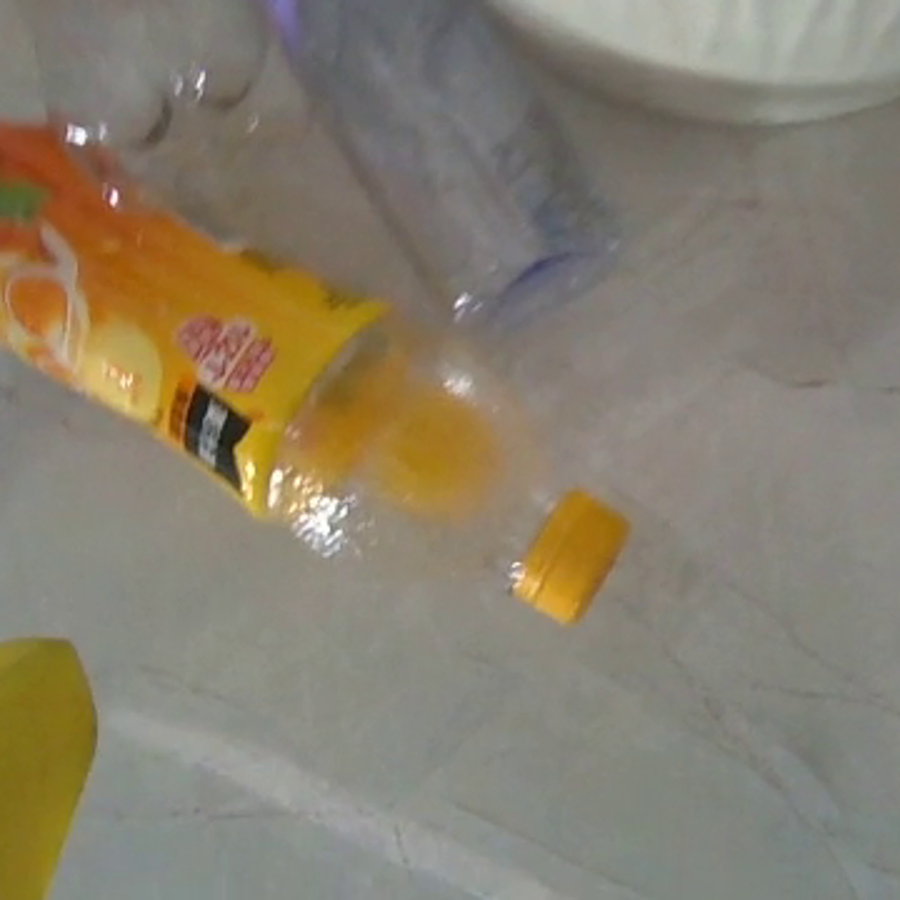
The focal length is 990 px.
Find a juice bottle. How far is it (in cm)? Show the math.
Position in the image: (148, 326)
Edges: (215, 478), (317, 278)
Apparent size = sqrt((317 - 215)^2 + (478 - 278)^2) = 225 px
True size ≈ 5.5 cm
Depth = focal length * true size / apparent size = 990 * 5.5 / 225 = 24.2 cm
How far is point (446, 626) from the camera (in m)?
0.275
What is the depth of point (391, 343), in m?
0.280
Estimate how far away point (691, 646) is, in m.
0.265
